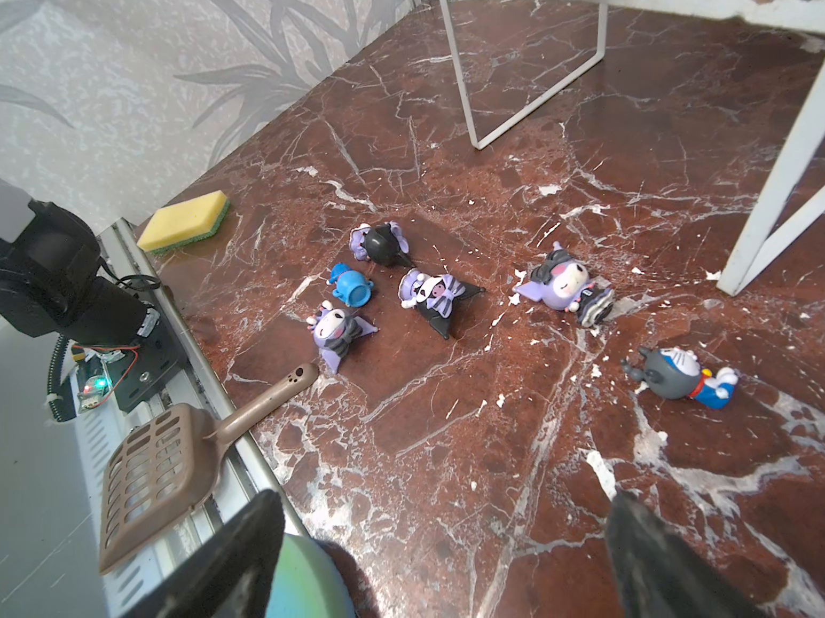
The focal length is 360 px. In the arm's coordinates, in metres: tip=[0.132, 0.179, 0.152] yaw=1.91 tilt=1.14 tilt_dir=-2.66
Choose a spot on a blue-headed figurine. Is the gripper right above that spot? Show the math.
Blue-headed figurine: at (350, 285)
Going straight down, the gripper lands at: (513, 552)
Gap right in the picture ≈ -0.119 m
Gap up in the picture ≈ 0.192 m
Picture right, in the arm's axes = (cos(yaw), sin(yaw)) = (cos(1.91), sin(1.91)) = (-0.333, 0.943)
Picture up, in the arm's axes = (-sin(yaw), cos(yaw)) = (-0.943, -0.333)
Move = gap right × picture right + gap up × picture up = -0.119 × (-0.333, 0.943) + 0.192 × (-0.943, -0.333) = (-0.141, -0.176) m
Goal = tip + move = (0.132, 0.179) + (-0.141, -0.176) = (-0.009, 0.003) m
Length of the move = √((-0.141)² + (-0.176)²) = 0.226 m
Lined up (within 0.02 m)? 0.226 ≥ 0.02, so no
